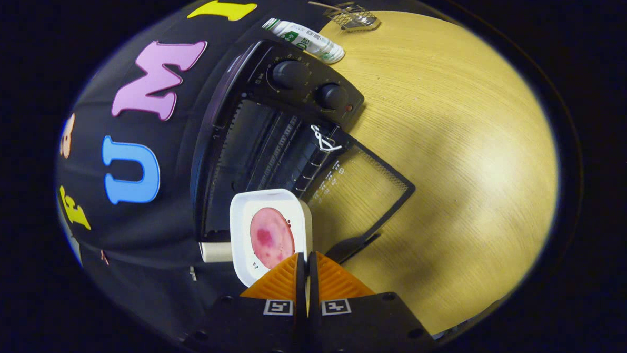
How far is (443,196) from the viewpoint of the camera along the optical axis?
6.37 inches

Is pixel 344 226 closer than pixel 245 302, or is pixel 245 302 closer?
pixel 245 302

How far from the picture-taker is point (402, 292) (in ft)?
0.547

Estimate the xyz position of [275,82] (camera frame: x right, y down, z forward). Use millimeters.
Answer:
(-38, -109, 147)

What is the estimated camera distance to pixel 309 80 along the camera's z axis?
162 millimetres

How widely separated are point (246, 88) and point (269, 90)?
0.082 ft

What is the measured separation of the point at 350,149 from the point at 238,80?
0.621ft

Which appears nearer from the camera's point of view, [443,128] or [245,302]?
[245,302]

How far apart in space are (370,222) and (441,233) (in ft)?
0.339

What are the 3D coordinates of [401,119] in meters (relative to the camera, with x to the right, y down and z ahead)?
(0.120, -0.091, 0.202)

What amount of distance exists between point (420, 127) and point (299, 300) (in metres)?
0.239

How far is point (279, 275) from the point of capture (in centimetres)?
10.0

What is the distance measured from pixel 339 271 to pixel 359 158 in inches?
7.24

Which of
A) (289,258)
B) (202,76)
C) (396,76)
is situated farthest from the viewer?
(202,76)

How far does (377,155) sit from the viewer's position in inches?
8.69

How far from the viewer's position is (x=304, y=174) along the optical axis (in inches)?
10.15

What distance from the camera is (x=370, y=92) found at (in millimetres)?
235

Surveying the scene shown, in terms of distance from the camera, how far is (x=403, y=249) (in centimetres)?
18.5

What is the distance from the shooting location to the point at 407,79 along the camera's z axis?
0.624 feet

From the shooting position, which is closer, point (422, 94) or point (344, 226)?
point (422, 94)

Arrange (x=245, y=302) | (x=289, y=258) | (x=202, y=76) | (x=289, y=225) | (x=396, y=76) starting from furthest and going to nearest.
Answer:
(x=202, y=76)
(x=396, y=76)
(x=289, y=225)
(x=289, y=258)
(x=245, y=302)

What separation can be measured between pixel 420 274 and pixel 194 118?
2.512 ft

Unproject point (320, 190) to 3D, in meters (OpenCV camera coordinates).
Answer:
(0.012, 0.027, 0.294)
